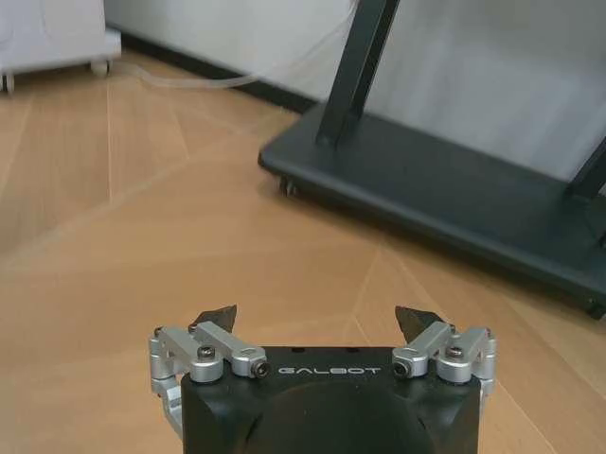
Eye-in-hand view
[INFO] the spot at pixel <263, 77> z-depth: 104.1 centimeters.
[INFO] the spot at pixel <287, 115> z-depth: 101.4 centimeters.
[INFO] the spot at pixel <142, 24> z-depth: 111.2 centimeters.
